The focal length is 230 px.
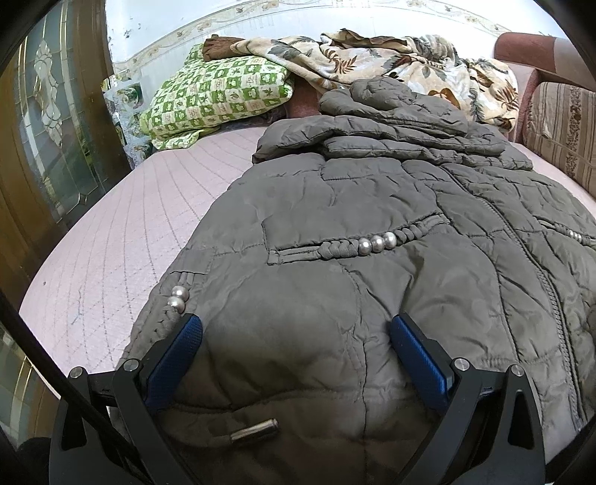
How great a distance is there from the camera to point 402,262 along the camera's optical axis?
127mm

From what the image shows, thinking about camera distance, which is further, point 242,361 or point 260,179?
point 260,179

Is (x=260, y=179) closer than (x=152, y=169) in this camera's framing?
Yes

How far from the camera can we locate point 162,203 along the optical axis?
309 mm

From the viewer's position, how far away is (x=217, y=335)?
104mm

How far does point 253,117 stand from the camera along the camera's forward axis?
0.62 m

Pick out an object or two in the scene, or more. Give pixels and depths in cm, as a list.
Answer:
- pink bed [123,239]: 24.5 cm
- jacket [373,284]: 12.0 cm

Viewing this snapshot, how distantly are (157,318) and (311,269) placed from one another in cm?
9.5

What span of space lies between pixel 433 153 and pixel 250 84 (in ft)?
1.58

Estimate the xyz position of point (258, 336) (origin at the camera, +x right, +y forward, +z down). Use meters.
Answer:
(-0.018, 0.102, 0.041)

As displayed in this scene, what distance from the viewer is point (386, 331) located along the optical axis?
0.10 m

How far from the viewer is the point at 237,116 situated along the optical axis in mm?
571

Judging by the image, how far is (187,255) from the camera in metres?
0.15

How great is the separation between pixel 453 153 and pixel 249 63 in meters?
0.55

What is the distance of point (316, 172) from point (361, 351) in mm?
183

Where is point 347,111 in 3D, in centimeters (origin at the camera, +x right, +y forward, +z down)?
(7.6, 29.3, -20.4)

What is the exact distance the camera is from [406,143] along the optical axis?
25.1 centimetres

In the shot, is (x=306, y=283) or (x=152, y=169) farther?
(x=152, y=169)
